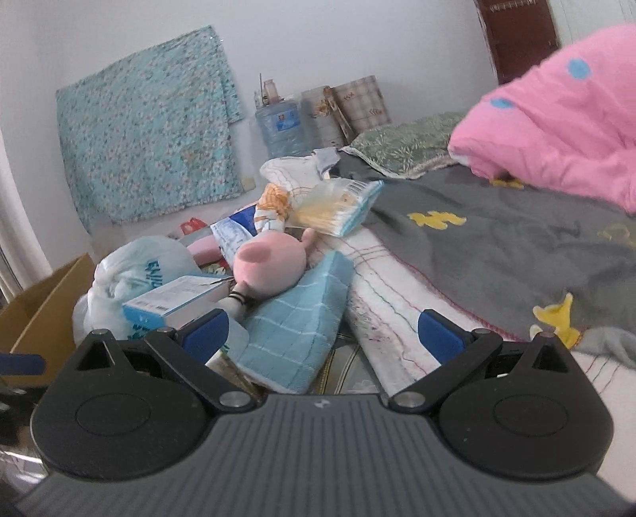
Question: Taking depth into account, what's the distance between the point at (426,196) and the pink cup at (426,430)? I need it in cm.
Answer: I can't spot any pink cup.

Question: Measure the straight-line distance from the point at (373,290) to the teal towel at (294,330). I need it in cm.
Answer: Roughly 8.5cm.

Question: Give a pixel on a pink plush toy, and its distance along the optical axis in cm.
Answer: (270,265), 33.1cm

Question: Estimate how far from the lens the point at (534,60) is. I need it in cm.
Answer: I'd say 154.2cm.

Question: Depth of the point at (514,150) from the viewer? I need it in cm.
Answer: 40.2cm.

